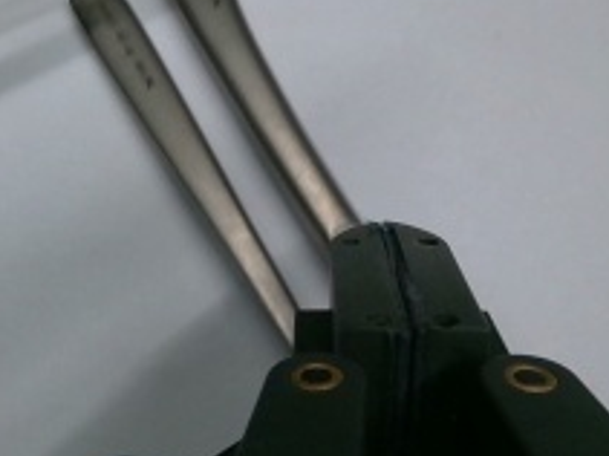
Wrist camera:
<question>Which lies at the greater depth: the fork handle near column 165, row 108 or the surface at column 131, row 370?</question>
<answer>The fork handle near column 165, row 108, I'd say.</answer>
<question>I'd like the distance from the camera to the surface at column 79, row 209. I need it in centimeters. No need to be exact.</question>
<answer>About 13 centimeters.</answer>
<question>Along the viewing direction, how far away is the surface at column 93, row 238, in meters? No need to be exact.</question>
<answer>Depth: 0.13 meters.</answer>
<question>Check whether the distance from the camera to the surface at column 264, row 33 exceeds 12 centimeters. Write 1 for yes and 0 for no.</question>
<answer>1</answer>
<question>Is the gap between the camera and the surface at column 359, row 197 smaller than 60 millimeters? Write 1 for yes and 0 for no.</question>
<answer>0</answer>
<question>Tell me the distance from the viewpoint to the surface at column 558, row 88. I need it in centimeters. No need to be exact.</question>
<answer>I'd say 17 centimeters.</answer>
